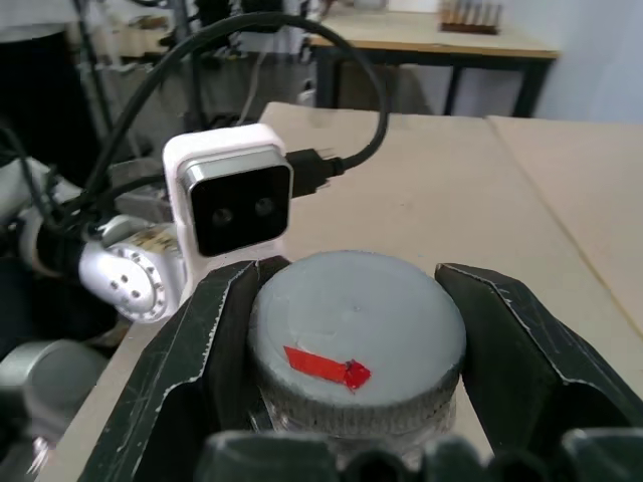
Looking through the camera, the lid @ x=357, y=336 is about 0.077 meters away.
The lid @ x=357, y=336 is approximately 0.042 meters in width.
